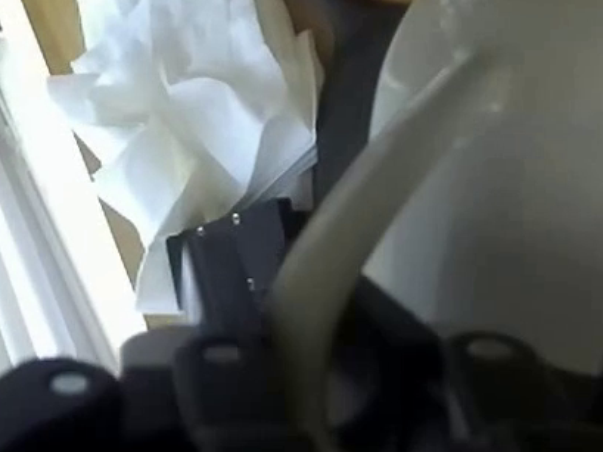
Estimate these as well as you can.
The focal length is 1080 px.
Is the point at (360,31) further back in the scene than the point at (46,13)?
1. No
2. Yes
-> 1. No
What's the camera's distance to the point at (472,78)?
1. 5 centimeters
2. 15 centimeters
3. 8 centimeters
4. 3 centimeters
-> 2. 15 centimeters
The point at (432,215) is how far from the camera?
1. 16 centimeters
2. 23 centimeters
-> 1. 16 centimeters
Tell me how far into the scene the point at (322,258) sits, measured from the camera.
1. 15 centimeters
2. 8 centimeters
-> 1. 15 centimeters
